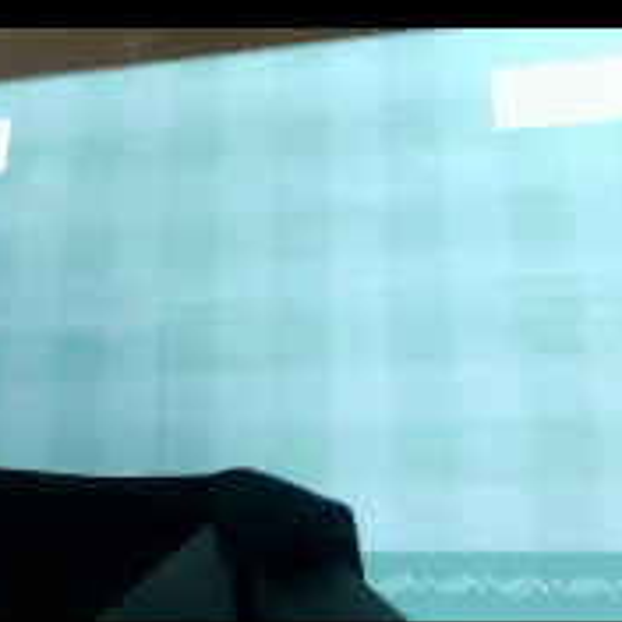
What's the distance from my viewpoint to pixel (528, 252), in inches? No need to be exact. 22 in.
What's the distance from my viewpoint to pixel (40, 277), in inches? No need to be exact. 23 in.
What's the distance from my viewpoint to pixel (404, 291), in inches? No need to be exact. 22 in.
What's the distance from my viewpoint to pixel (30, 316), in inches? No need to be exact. 23 in.
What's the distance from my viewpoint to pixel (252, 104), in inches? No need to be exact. 24 in.
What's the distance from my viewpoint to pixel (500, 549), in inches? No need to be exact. 19 in.
